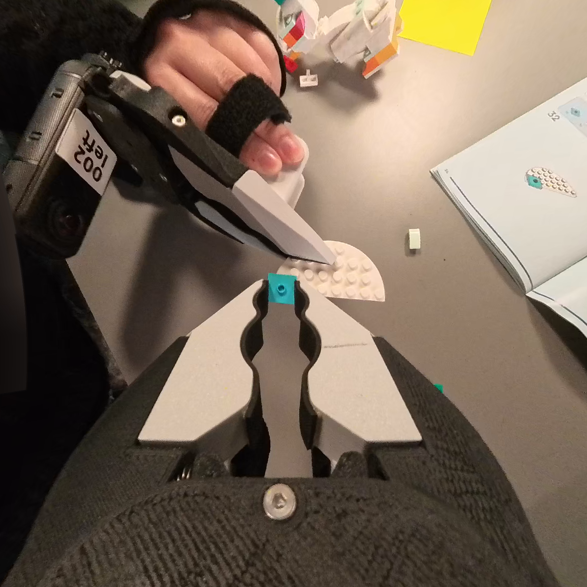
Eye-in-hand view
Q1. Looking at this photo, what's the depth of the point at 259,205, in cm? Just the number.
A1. 14.2

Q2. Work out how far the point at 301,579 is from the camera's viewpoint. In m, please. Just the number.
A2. 0.039

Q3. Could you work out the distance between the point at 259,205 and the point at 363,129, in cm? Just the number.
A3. 17.6

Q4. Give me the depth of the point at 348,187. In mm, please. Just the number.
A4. 250

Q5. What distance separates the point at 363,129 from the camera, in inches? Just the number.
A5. 10.3

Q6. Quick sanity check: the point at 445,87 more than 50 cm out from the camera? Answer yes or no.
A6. no

